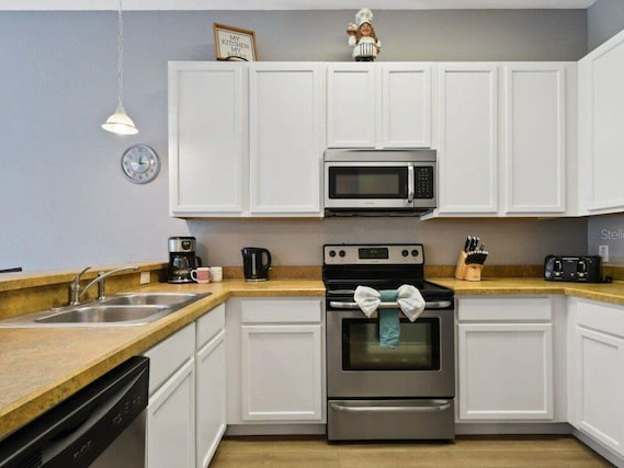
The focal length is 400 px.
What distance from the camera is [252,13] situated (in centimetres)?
286

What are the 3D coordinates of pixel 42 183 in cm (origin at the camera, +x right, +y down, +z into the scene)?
(-198, -37, 289)

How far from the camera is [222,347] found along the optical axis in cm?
211

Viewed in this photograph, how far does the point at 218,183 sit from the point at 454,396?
1.88m

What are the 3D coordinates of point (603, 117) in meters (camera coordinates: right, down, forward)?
(1.66, -0.66, 2.28)

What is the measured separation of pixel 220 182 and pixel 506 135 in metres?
1.83

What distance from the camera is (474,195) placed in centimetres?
252

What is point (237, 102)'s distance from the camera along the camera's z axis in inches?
98.5

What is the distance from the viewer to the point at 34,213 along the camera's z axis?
2886 mm

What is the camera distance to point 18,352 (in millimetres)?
945

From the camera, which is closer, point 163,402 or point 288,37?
point 163,402

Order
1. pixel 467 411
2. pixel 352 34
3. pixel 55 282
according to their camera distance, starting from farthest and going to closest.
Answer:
pixel 352 34 → pixel 467 411 → pixel 55 282

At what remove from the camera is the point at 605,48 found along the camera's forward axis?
7.39 feet

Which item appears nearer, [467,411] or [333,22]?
[467,411]

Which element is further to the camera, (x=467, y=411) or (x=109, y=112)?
(x=109, y=112)

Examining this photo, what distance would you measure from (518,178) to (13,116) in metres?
3.54

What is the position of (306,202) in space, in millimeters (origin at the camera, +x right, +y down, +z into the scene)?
(-35, -203, 2527)

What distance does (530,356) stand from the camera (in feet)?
7.31

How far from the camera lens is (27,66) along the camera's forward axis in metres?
2.88

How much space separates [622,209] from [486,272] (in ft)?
2.97

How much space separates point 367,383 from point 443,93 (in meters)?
1.81

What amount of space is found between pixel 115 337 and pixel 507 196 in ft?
7.68

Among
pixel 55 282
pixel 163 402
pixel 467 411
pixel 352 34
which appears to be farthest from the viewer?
pixel 352 34
